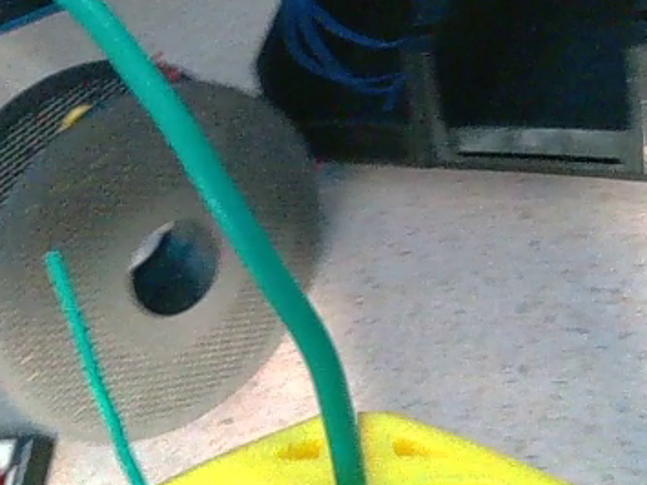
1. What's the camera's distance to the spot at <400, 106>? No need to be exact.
Close to 18 in.
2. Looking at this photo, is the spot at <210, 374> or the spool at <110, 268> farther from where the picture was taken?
Looks like the spot at <210, 374>.
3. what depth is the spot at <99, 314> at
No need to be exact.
14 in from the camera.
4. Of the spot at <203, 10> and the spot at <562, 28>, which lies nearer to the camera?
The spot at <562, 28> sits closer.
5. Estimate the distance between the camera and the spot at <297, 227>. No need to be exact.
Maybe 17 in.
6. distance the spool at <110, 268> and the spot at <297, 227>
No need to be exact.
That's roughly 5 in.
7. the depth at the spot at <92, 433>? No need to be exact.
Roughly 15 in from the viewpoint.
